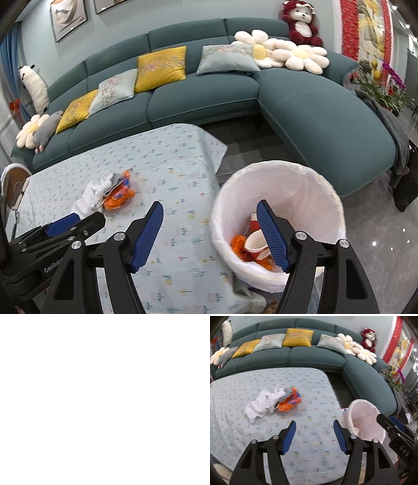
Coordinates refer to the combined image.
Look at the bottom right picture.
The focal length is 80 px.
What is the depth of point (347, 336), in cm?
104.7
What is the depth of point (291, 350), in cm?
79.9
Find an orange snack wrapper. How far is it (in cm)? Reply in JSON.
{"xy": [289, 402], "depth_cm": 26.1}
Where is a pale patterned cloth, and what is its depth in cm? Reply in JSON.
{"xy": [311, 383], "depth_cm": 39.7}
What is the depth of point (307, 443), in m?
0.226
